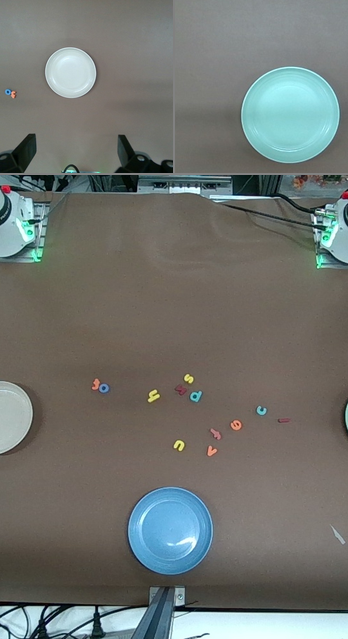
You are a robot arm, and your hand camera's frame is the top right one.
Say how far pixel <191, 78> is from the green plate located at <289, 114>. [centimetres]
~21.6 centimeters
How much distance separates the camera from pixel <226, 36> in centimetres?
~55.5 centimeters
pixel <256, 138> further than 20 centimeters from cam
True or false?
True
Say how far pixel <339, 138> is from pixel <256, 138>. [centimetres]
~17.8 centimeters
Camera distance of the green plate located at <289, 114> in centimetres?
~56.4 centimeters
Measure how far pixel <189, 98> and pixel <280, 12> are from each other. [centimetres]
~25.2 centimeters
